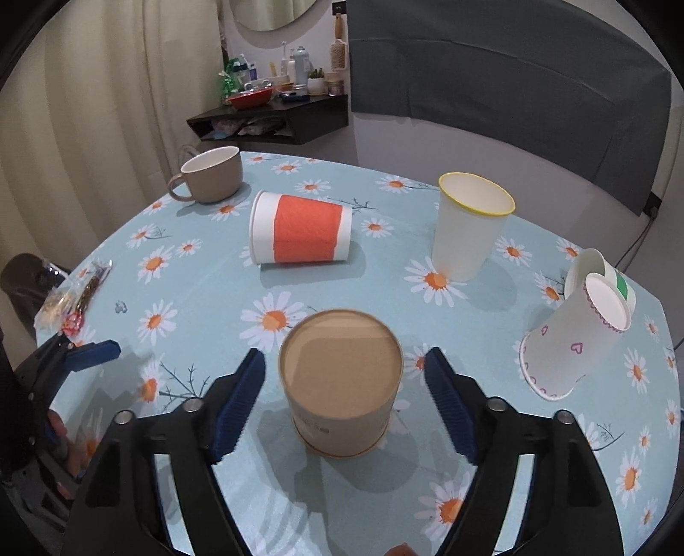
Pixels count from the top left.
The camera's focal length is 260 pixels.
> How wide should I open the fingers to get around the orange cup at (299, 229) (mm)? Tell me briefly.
The orange cup at (299, 229) is approximately 62 millimetres in width.
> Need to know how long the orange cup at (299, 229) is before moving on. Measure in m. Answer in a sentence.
The object referred to as the orange cup at (299, 229) is roughly 0.091 metres long.
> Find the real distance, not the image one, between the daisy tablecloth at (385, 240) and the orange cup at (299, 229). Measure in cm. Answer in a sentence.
distance from the daisy tablecloth at (385, 240) to the orange cup at (299, 229) is roughly 10.7 centimetres
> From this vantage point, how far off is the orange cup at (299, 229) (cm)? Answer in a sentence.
The range from the camera to the orange cup at (299, 229) is 22.7 centimetres.
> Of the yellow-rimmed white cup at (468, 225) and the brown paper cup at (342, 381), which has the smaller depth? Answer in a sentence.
Of the yellow-rimmed white cup at (468, 225) and the brown paper cup at (342, 381), the camera is closer to the brown paper cup.
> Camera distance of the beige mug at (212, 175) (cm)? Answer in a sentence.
The range from the camera to the beige mug at (212, 175) is 32.6 centimetres.
